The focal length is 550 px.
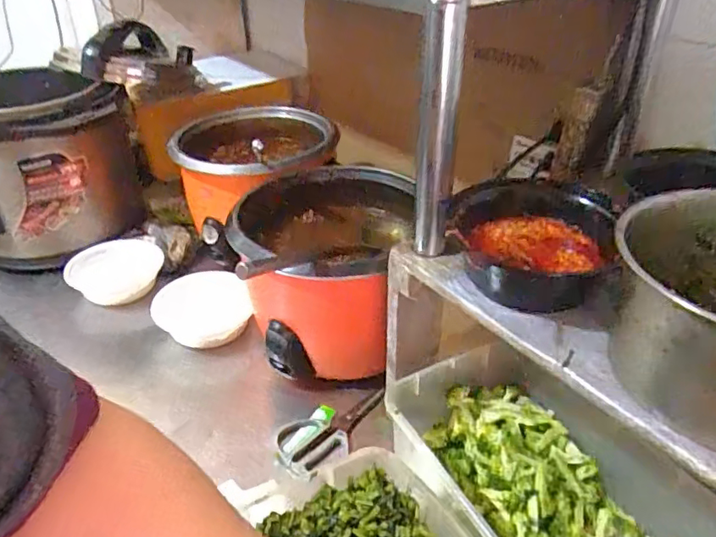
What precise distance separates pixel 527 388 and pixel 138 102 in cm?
89.5

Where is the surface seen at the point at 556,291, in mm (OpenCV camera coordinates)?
(170, 20, 487)

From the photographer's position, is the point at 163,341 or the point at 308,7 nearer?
the point at 163,341

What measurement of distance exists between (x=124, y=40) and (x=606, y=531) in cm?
109.5

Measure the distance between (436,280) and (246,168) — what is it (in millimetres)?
416

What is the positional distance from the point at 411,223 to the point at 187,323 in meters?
0.367

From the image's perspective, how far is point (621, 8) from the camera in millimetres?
644

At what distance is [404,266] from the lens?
57.1 centimetres

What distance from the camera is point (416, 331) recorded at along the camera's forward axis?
0.654 metres

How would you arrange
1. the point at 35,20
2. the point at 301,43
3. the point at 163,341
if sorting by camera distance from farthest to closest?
1. the point at 35,20
2. the point at 301,43
3. the point at 163,341

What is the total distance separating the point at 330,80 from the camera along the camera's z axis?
1075 millimetres

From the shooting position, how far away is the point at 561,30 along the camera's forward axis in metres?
0.705

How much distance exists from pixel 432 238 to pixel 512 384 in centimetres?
22.5

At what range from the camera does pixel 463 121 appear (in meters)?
0.972

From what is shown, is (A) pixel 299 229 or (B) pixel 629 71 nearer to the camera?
(B) pixel 629 71

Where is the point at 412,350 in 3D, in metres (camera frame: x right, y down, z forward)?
(0.064, 0.098, 0.667)

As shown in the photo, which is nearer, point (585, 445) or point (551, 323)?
point (551, 323)

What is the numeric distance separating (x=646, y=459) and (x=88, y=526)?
546 millimetres

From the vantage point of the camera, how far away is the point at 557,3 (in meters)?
0.653

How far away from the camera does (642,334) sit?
383 millimetres

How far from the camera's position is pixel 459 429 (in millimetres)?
669

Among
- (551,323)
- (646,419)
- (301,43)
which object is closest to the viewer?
(646,419)

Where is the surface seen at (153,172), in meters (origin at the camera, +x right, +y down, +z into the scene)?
(-0.458, -0.215, 1.213)
